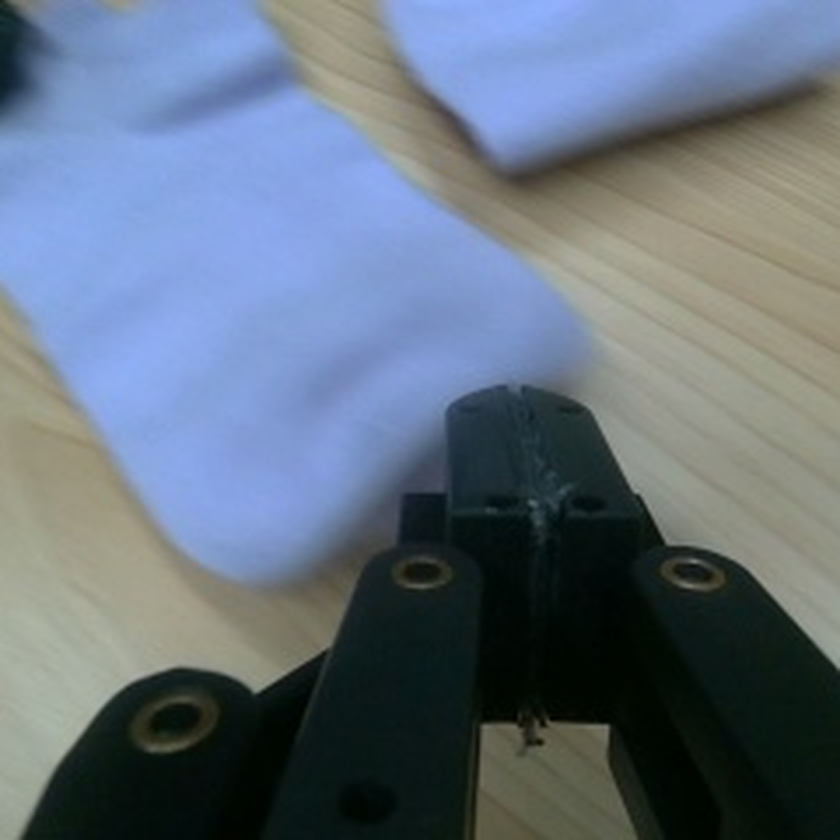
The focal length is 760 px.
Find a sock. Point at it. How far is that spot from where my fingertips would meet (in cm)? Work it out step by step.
Where the fingertips would meet: pixel (496, 463), depth ~ 11.2 cm
Sock: pixel (271, 306), depth ~ 15.2 cm
Ahead = object depth - fingertip depth = 15.2 - 11.2 = 4.0 cm
Right of the fingertips ~ -4.2 cm
Down from the fingertips ~ -2.9 cm
Straight-line distance = sqrt(ahead**2 + right**2 + down**2) = sqrt(4.0**2 + (-4.2)**2 + (-2.9)**2) = 6.5 cm
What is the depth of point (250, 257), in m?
0.16
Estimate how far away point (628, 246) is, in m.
0.16
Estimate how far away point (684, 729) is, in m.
0.06
